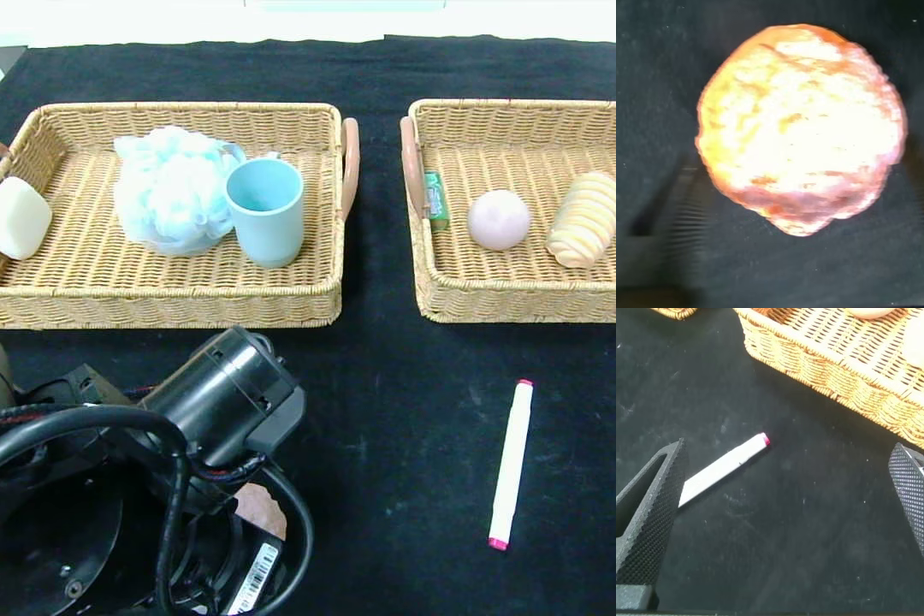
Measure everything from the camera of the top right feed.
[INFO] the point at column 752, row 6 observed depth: 101 mm
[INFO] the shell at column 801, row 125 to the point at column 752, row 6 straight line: 53 mm
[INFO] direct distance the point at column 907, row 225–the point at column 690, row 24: 161 mm
